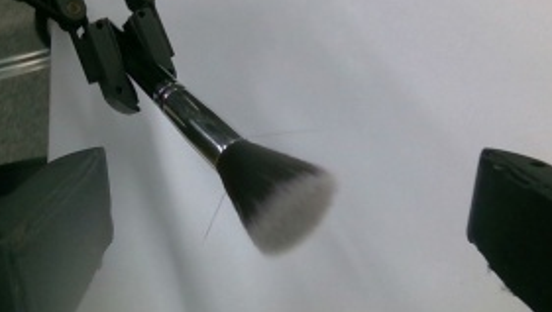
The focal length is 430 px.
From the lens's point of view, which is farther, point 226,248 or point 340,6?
point 340,6

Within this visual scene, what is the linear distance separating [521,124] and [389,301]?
0.442 feet

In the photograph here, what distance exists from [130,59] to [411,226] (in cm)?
15.1

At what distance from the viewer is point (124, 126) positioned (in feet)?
0.81

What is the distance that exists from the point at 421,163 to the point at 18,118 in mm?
1122

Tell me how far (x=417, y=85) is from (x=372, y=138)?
0.175 ft

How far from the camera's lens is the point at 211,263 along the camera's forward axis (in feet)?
0.66

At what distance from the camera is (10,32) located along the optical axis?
126.8cm

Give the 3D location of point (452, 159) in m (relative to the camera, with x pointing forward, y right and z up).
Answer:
(0.235, 0.095, -0.002)

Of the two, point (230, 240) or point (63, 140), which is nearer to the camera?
point (230, 240)

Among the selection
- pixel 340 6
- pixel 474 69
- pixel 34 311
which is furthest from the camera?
pixel 340 6

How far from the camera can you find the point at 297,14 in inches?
12.13

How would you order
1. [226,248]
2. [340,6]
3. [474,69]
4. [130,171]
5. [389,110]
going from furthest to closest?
[340,6]
[474,69]
[389,110]
[130,171]
[226,248]

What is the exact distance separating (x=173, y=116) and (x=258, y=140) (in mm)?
101

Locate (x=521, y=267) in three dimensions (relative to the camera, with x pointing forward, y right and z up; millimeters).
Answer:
(83, 46, -21)

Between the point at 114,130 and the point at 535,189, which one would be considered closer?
the point at 535,189

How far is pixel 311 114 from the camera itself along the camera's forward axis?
0.831ft

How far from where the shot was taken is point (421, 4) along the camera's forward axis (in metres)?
0.31

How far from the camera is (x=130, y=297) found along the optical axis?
19.0 cm

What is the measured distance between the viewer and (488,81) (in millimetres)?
270

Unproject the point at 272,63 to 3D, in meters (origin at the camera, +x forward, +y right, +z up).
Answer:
(0.278, -0.003, 0.061)

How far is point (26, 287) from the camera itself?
6.1 cm

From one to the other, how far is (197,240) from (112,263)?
0.134ft
